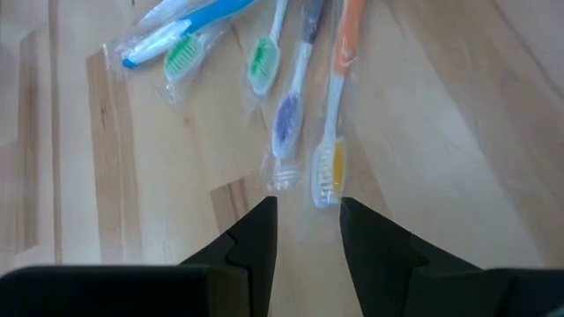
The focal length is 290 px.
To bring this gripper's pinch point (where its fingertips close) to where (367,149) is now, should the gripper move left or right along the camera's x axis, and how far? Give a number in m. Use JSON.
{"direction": "right", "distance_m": 0.030}

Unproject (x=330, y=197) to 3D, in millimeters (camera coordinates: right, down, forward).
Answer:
(23, 18, 138)

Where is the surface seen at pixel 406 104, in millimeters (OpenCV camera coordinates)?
(59, -26, 135)

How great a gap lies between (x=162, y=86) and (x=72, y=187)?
0.10m

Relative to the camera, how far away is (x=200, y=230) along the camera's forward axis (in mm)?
161

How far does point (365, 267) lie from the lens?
3.15 inches

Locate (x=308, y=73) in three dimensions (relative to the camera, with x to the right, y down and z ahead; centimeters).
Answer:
(1.5, -4.7, 15.7)

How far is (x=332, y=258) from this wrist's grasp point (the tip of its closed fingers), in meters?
0.04

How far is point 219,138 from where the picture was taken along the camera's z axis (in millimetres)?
169

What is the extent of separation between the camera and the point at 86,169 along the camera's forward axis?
0.680 feet

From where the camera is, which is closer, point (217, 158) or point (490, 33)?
point (490, 33)

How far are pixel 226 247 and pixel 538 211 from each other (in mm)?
118

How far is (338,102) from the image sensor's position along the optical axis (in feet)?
0.48

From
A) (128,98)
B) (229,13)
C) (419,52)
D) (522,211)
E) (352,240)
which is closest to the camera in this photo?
(352,240)

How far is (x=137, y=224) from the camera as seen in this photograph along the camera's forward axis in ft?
0.58

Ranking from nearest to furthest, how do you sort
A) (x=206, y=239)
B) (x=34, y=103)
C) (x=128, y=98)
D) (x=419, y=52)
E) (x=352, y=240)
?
(x=352, y=240), (x=419, y=52), (x=206, y=239), (x=128, y=98), (x=34, y=103)

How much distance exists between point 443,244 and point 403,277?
0.233 feet

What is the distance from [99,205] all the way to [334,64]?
0.584 ft

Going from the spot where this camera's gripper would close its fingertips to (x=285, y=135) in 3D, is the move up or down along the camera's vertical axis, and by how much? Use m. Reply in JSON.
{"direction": "up", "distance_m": 0.030}

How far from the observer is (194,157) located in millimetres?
173

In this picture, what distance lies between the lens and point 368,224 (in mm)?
80

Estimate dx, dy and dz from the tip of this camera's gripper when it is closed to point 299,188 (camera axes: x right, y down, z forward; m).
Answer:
(-0.002, -0.004, 0.036)

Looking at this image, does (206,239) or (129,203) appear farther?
(129,203)

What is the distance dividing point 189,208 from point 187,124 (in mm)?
53

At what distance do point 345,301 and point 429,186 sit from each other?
0.205 ft

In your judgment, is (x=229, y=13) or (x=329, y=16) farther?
(x=229, y=13)

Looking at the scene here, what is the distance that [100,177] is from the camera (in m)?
0.20
